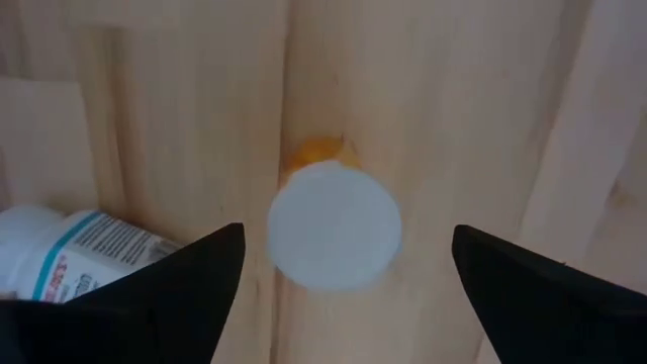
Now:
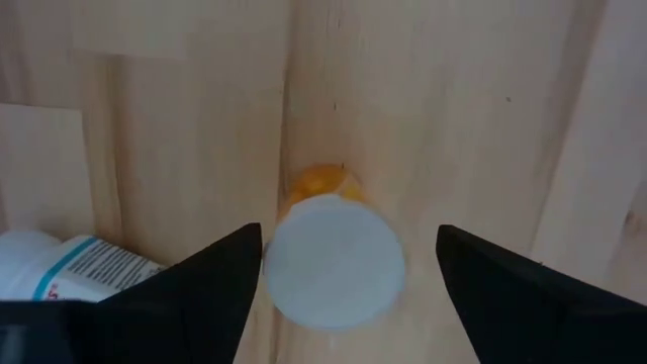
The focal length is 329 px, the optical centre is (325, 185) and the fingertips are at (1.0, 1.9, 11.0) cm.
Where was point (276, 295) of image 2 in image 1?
[277, 258]
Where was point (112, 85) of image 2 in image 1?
[111, 57]
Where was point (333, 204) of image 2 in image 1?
[331, 171]
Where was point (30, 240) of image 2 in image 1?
[33, 216]
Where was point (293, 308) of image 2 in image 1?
[293, 269]
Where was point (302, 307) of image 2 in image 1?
[302, 269]
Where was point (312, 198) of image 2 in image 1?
[312, 165]
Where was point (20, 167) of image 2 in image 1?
[21, 142]
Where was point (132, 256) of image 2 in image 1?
[136, 230]
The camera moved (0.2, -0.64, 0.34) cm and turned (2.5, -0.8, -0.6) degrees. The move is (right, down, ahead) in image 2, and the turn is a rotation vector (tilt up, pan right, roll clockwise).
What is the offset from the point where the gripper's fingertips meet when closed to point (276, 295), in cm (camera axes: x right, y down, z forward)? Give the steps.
In image 1: (277, 258)
Lens distortion: small
With the camera's turn undone = (277, 258) rotated by (-2.5, 0.8, 0.6) degrees = (280, 273)
Disparity in y = 273 - 295 = -22 px
Pixels from centre = 273 - 185 = 88 px
Depth = (focal length × move down - pixels from centre × move ahead) / disparity = (329 × (-0.64) - 88 × 0.34) / (-22) = (-210.56 - 29.92) / (-22) = -240.48 / (-22) = 10.9 cm
Right of the camera = (x - centre x) × depth / focal length = (276 - 325) × 10.9 / 329 = -1.6 cm
Down from the camera = (y - centre y) × depth / focal length = (295 - 185) × 10.9 / 329 = 3.6 cm
Offset = (right, down, depth) - fingertips = (-1.6, 3.6, 10.9) - (1.0, 1.9, 11.0) = (-2.6, 1.7, -0.1) cm
If I closed now, would that point be between the fingertips? maybe
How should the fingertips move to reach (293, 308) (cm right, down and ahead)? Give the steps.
In image 1: (293, 269)
Lens distortion: small
With the camera's turn undone = (293, 269) rotated by (-2.5, 0.8, 0.6) degrees = (296, 284)
Disparity in y = 284 - 308 = -24 px
Pixels from centre = 284 - 185 = 99 px
Depth = (focal length × move down - pixels from centre × move ahead) / disparity = (329 × (-0.64) - 99 × 0.34) / (-24) = (-210.56 - 33.66) / (-24) = -244.22 / (-24) = 10.2 cm
Right of the camera = (x - centre x) × depth / focal length = (293 - 325) × 10.2 / 329 = -1.0 cm
Down from the camera = (y - centre y) × depth / focal length = (308 - 185) × 10.2 / 329 = 3.8 cm
Offset = (right, down, depth) - fingertips = (-1.0, 3.8, 10.2) - (1.0, 1.9, 11.0) = (-2.0, 1.9, -0.8) cm
If I closed now, would that point be between the fingertips? maybe
